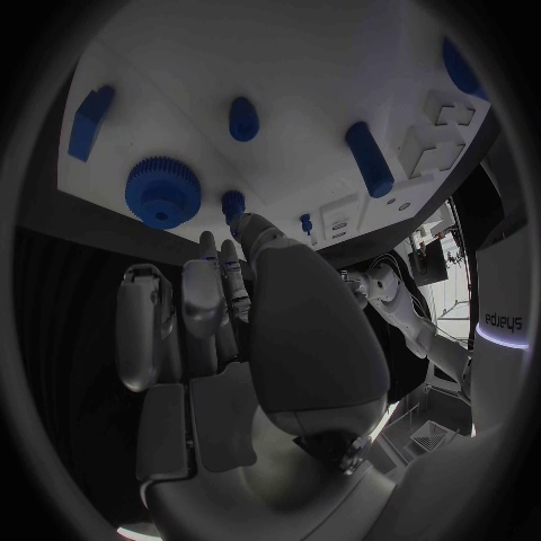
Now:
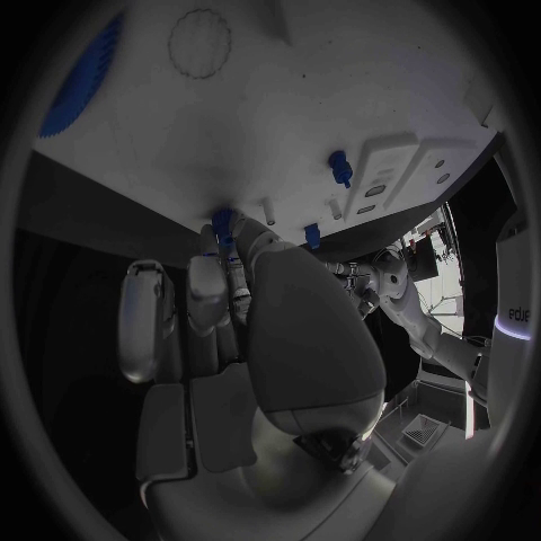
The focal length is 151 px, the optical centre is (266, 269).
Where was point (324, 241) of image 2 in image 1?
[317, 254]
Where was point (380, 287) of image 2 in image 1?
[370, 291]
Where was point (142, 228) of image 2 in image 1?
[196, 254]
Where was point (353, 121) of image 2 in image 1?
[307, 203]
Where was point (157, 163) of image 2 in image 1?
[211, 231]
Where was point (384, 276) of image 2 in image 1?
[373, 282]
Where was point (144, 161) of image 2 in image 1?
[205, 230]
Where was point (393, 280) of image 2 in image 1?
[380, 285]
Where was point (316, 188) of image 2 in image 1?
[296, 230]
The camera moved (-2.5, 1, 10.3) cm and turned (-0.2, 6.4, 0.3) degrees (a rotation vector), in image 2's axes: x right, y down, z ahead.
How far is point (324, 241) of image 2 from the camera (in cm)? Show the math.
Same point in image 1: (317, 254)
Lens distortion: small
Corrected for the turn = (317, 254) rotated by (0.2, -6.4, -0.3) degrees = (299, 254)
Shift in x = 299 - 324 = -25 px
Pixels from centre = 299 - 266 = 33 px
Depth = (focal length · move right - pixels from centre · move ahead) / shift = (151 · (-2.5) - 33 · 10.3) / (-25) = (-377.5 - 339.9) / (-25) = -717.4 / (-25) = 28.7 cm
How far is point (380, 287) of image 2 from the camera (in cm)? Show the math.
Same point in image 1: (370, 291)
Lens distortion: too large to triangulate
Depth ≈ 30.1 cm
